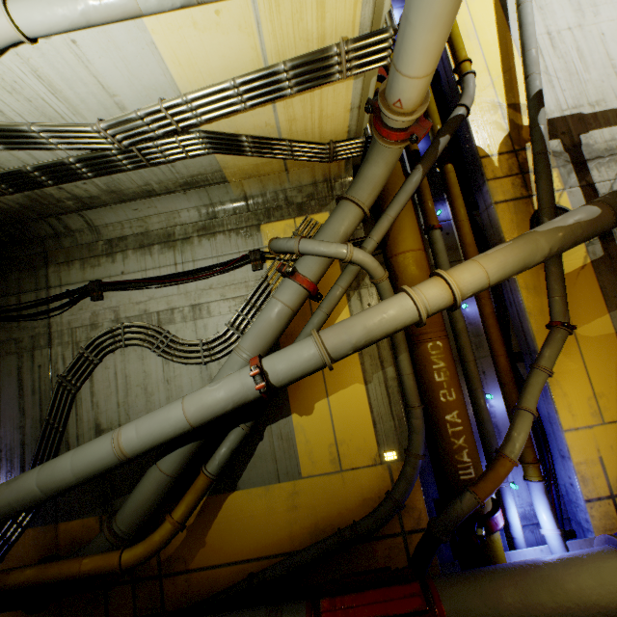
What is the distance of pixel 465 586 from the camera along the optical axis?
380cm

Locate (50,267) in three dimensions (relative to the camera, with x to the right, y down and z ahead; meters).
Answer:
(-4.89, -0.78, 5.85)

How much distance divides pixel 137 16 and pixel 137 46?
537mm

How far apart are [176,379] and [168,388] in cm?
21

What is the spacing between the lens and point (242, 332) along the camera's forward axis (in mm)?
5422

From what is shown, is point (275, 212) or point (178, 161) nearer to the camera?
point (178, 161)

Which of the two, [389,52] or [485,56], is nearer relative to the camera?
[389,52]

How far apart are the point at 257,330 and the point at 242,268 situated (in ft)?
4.87

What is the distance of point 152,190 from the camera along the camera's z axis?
17.5ft

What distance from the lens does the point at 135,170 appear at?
4.77 metres

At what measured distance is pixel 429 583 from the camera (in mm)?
3908

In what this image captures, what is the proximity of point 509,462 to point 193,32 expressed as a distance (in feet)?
21.2

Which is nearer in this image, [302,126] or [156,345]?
[302,126]

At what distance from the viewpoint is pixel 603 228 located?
14.2 feet

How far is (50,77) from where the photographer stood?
3215 mm

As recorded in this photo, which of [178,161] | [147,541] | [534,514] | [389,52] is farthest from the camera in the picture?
[534,514]

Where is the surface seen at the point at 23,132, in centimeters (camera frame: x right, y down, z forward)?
(-337, -208, 365)

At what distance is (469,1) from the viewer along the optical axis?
6375 mm

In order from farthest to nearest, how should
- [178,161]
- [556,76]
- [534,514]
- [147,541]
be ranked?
[556,76], [534,514], [178,161], [147,541]

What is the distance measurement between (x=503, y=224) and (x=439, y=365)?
9.52 ft

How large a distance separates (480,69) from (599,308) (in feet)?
16.5

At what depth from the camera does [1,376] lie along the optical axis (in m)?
5.55

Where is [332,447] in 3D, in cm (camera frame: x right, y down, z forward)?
(39, 231, 511)
